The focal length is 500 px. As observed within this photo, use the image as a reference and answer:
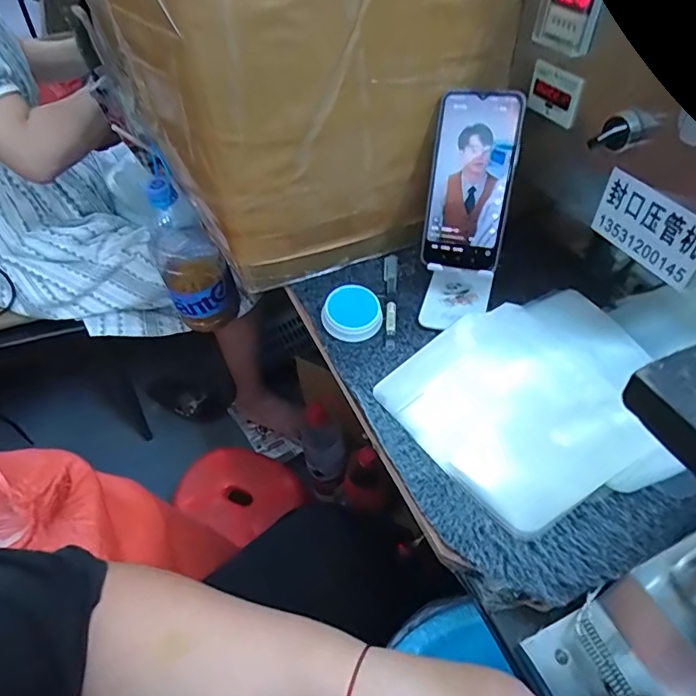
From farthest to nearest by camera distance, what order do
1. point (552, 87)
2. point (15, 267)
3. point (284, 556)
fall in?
point (15, 267)
point (284, 556)
point (552, 87)

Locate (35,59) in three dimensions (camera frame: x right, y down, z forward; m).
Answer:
(-0.634, -0.583, 1.009)

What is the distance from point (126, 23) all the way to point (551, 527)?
2.183 feet

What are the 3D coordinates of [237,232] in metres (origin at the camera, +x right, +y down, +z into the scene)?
(-0.115, -0.121, 0.521)

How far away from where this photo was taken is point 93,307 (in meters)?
0.924

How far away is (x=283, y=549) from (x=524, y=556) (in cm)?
27.7

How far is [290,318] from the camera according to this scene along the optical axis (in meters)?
1.224

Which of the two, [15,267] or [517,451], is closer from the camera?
[517,451]

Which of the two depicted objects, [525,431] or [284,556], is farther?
[284,556]

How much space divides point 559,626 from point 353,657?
153 millimetres

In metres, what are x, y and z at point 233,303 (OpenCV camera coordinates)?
(-0.177, -0.068, 0.769)

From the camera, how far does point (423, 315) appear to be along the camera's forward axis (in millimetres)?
522

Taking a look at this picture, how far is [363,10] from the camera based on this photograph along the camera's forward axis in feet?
1.306

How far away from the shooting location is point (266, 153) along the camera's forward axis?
0.469m

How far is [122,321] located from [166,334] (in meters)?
0.088

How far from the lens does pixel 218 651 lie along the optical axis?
28.9 centimetres

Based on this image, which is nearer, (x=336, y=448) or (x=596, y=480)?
(x=596, y=480)

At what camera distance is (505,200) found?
1.545ft

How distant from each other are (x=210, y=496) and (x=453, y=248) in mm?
727

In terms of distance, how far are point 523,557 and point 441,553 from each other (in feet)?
0.195

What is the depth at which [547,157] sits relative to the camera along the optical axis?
22.37 inches

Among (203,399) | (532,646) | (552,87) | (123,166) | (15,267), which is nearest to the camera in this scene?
(532,646)

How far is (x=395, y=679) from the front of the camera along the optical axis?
0.266 m
